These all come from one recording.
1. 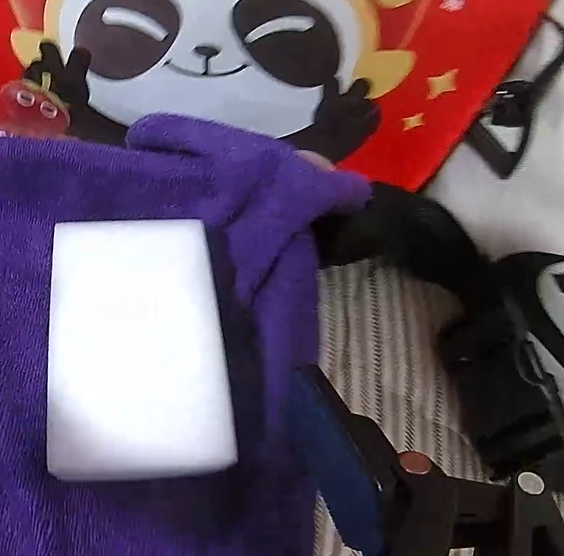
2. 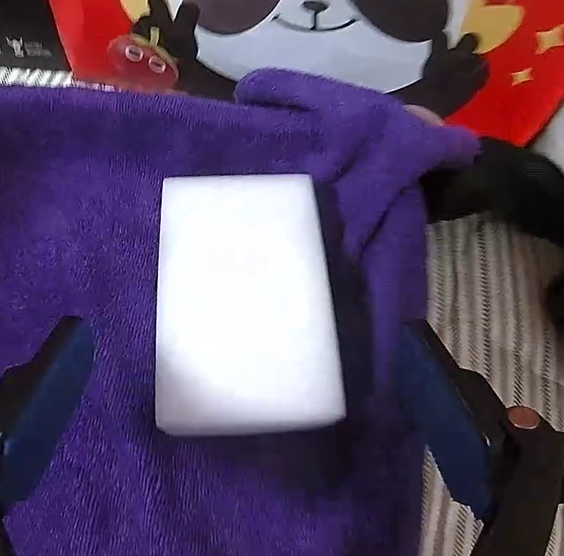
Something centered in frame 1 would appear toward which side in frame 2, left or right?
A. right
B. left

A

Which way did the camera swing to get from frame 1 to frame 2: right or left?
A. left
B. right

A

